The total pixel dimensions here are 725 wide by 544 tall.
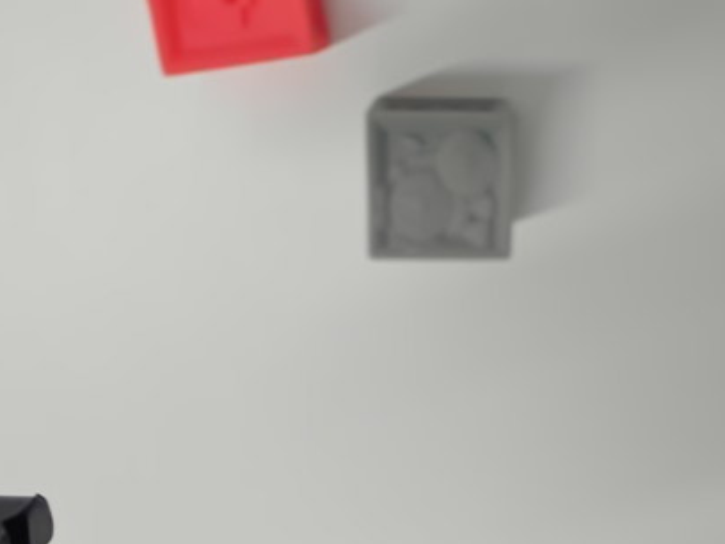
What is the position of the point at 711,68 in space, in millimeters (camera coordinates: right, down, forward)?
(140, -82, 354)

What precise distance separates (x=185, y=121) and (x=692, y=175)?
0.211 meters

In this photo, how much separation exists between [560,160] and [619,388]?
0.107 metres

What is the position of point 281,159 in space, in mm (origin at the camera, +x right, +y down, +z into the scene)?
(-34, -47, 380)

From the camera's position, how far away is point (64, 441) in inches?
16.73

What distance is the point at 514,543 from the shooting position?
42.0cm

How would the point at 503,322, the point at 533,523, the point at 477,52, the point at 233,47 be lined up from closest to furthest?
the point at 233,47 < the point at 477,52 < the point at 503,322 < the point at 533,523

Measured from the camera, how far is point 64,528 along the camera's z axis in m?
0.437

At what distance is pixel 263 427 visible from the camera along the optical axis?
0.415 meters

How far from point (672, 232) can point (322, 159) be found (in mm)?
151

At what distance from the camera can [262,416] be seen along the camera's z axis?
41.4cm

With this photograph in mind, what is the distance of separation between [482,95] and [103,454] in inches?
9.32

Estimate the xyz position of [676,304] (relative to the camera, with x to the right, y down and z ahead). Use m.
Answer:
(0.136, 0.014, 0.382)

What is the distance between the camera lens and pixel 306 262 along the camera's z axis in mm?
392

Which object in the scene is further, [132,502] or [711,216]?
[132,502]

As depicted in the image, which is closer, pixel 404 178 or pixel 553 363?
pixel 404 178

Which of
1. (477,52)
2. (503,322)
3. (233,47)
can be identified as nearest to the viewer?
(233,47)

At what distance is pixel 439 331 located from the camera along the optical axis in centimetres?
39.5

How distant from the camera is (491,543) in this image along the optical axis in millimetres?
421

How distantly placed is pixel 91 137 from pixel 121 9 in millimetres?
54

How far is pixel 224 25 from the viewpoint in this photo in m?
0.320

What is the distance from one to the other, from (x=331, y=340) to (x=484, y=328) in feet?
0.223

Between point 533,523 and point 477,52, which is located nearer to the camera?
point 477,52
